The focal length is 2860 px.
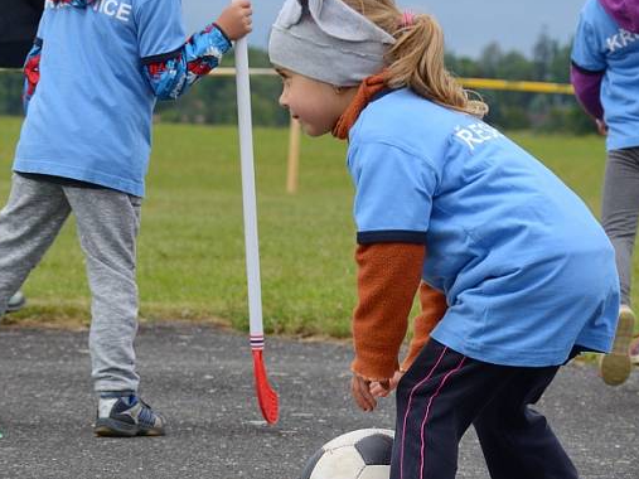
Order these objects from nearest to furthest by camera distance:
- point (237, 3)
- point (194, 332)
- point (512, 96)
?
point (237, 3)
point (194, 332)
point (512, 96)

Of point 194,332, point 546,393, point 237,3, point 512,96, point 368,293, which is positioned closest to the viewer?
point 368,293

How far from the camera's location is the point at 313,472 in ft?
21.5

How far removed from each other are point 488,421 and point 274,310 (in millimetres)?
7868

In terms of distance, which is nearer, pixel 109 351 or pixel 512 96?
pixel 109 351

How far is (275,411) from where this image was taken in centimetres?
923

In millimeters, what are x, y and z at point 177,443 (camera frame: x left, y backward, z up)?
(453, -9085, -647)

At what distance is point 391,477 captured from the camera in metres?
6.08

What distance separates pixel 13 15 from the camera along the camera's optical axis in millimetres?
11725

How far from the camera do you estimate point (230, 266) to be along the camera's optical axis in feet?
62.6

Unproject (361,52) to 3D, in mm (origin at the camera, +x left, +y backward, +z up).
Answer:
(-91, -6288, 411)

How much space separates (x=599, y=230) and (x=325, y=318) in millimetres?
7770

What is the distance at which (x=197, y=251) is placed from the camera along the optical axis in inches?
829

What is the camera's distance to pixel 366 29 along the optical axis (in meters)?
6.27

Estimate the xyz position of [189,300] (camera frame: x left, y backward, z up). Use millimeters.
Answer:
(692, -15255, -326)

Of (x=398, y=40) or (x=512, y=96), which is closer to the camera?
(x=398, y=40)

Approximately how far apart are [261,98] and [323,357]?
43.2m

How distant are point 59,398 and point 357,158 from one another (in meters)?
4.65

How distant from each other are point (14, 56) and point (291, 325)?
250 cm

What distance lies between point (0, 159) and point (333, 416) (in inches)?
1505

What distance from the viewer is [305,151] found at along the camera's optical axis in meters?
56.3

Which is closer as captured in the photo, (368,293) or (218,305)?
(368,293)

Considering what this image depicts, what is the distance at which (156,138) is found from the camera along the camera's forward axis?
188 ft
